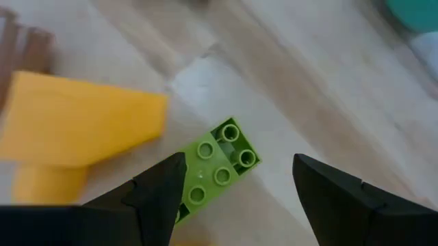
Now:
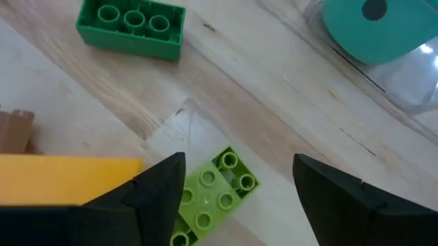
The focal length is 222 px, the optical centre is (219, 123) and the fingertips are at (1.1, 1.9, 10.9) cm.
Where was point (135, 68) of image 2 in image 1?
[162, 2]
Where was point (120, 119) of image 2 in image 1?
[141, 56]
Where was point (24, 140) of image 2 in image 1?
[43, 61]
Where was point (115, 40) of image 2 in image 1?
out of view
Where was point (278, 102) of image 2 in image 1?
[311, 60]
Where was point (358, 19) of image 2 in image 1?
out of view
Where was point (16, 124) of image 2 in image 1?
[34, 43]
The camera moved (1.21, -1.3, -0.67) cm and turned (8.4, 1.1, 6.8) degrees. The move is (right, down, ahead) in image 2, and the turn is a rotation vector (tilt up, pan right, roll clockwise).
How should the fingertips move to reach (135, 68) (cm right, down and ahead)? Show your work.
Match in image 1: (162, 2)
Lens distortion: small
Corrected for the turn = (162, 2) rotated by (-8.4, -1.1, -6.8) degrees = (150, 48)
Parallax in y = 48 - 68 = -20 px
Pixels from centre = 48 - 123 = -75 px
Depth = (focal length * move down - pixels from centre * move ahead) / parallax = (222 * (-1.3) - (-75) * (-0.67)) / (-20) = (-288.6 - 50.25) / (-20) = -338.85 / (-20) = 16.9 cm
Right of the camera = (x - centre x) * depth / focal length = (135 - 219) * 16.9 / 222 = -6.4 cm
Down from the camera = (y - centre y) * depth / focal length = (68 - 123) * 16.9 / 222 = -4.2 cm
Offset = (right, down, depth) - fingertips = (-6.4, -4.2, 16.9) - (1.1, 1.9, 10.9) = (-7.5, -6.1, 6.0) cm
Between the fingers? no
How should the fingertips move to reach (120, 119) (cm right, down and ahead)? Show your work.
Match in image 1: (141, 56)
Lens distortion: small
Corrected for the turn = (141, 56) rotated by (-8.4, -1.1, -6.8) degrees = (133, 99)
Parallax in y = 99 - 119 = -20 px
Pixels from centre = 99 - 123 = -24 px
Depth = (focal length * move down - pixels from centre * move ahead) / parallax = (222 * (-1.3) - (-24) * (-0.67)) / (-20) = (-288.6 - 16.08) / (-20) = -304.68 / (-20) = 15.2 cm
Right of the camera = (x - centre x) * depth / focal length = (120 - 219) * 15.2 / 222 = -6.8 cm
Down from the camera = (y - centre y) * depth / focal length = (119 - 123) * 15.2 / 222 = -0.3 cm
Offset = (right, down, depth) - fingertips = (-6.8, -0.3, 15.2) - (1.1, 1.9, 10.9) = (-7.9, -2.2, 4.3) cm
Between the fingers? no
